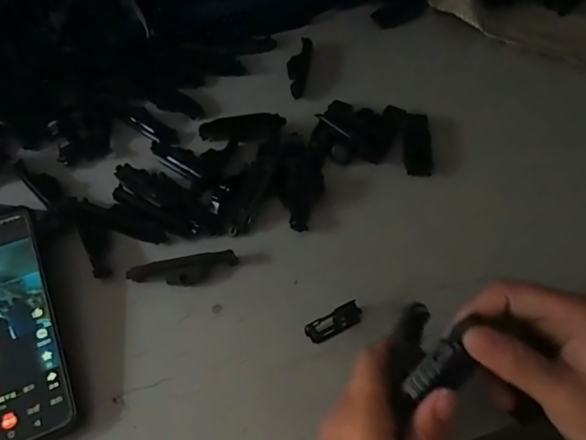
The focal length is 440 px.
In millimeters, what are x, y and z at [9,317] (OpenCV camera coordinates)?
(-194, 66, 298)

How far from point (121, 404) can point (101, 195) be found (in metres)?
0.17

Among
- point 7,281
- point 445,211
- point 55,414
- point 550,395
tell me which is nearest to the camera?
point 550,395

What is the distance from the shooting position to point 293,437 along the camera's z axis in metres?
0.28

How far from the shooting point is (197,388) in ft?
0.97

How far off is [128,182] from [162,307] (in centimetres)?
11.6

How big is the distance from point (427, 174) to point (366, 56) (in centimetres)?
16.5

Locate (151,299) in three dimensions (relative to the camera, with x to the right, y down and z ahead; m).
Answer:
(-0.106, 0.059, 0.326)

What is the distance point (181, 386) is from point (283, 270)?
109mm

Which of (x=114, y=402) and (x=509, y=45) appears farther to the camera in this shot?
(x=509, y=45)

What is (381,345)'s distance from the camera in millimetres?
249

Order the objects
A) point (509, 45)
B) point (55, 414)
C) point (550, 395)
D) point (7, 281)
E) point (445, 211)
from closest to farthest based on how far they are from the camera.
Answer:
point (550, 395)
point (55, 414)
point (7, 281)
point (445, 211)
point (509, 45)

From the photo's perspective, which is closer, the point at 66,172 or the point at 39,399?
the point at 39,399

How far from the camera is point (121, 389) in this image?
0.29m

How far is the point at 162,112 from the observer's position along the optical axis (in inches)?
16.50

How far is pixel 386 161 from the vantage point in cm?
37.9

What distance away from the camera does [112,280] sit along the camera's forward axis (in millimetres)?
329

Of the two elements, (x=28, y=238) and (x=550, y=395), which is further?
(x=28, y=238)

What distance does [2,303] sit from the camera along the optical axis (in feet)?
0.99

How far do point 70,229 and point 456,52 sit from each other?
15.85 inches

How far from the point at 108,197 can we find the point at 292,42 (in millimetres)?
250

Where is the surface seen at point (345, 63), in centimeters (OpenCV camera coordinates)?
(5.5, -16.3, 45.5)

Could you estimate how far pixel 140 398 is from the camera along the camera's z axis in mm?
293
